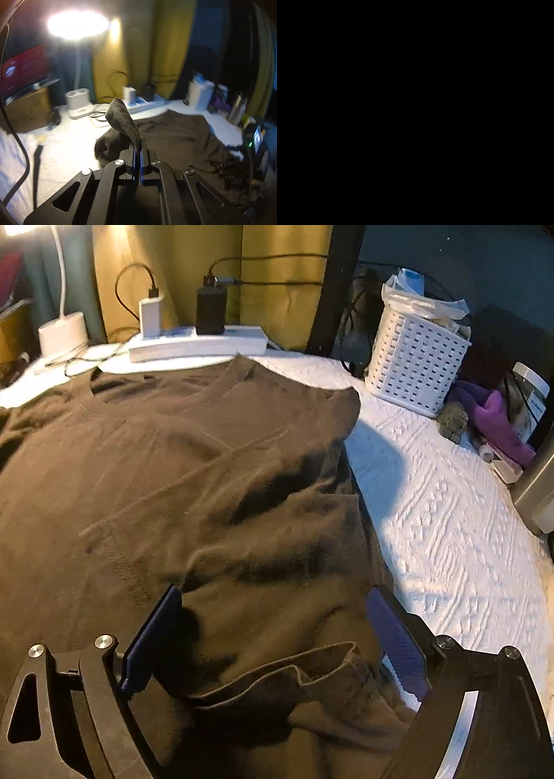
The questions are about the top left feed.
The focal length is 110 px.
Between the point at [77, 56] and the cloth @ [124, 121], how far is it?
They're about 12.6 inches apart.
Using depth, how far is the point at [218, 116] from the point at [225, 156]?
About 10.4 inches.
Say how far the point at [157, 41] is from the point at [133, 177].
Around 16.7 inches.
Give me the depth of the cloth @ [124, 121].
Depth: 4.2 inches.
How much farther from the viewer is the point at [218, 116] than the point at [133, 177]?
The point at [218, 116] is 13.8 inches farther back.
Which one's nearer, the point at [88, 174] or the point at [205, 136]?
The point at [88, 174] is in front.
